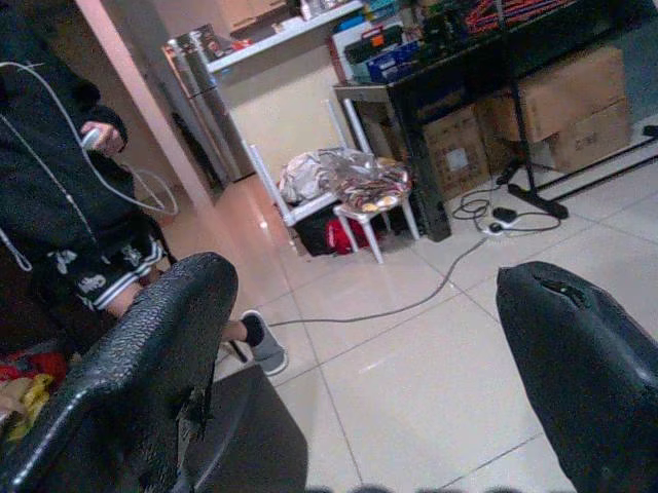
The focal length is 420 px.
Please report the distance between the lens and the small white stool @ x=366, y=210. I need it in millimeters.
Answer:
Looks like 1681 mm.
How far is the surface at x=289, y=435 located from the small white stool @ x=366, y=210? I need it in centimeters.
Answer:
Estimated: 90.5 cm.
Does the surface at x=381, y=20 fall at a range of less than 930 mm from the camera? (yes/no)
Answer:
No
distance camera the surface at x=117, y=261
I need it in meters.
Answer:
The camera is 1.111 m from the surface at x=117, y=261.
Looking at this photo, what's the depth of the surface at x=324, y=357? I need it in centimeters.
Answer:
Roughly 144.7 cm.
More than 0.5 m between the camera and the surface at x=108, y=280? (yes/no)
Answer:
Yes
